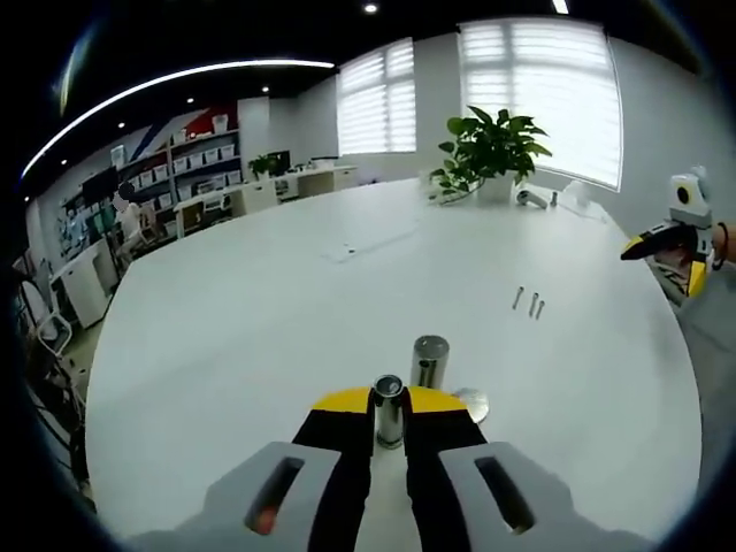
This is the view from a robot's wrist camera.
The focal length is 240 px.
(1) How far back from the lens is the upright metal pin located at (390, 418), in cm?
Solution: Depth: 11.7cm.
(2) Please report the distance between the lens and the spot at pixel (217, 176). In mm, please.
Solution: It's roughly 3457mm from the lens.
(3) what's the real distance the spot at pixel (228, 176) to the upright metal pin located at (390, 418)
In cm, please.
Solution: My estimate is 501.7cm.
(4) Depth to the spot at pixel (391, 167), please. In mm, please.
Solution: Roughly 3122mm.
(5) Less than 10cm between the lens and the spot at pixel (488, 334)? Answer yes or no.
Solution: No.
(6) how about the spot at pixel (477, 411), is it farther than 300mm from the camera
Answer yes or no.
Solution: No.
